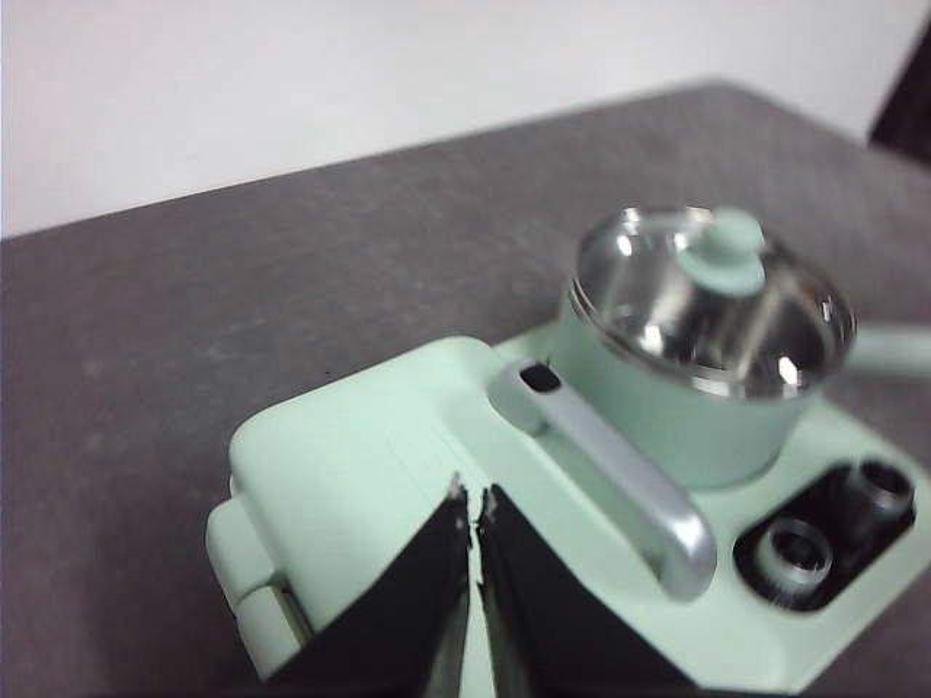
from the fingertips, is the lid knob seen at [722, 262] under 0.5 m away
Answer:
yes
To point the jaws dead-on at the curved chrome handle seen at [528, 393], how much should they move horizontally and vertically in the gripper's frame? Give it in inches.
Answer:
right: 1.0 in and down: 2.6 in
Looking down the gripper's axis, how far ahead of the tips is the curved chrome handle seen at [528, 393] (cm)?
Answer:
20.0 cm
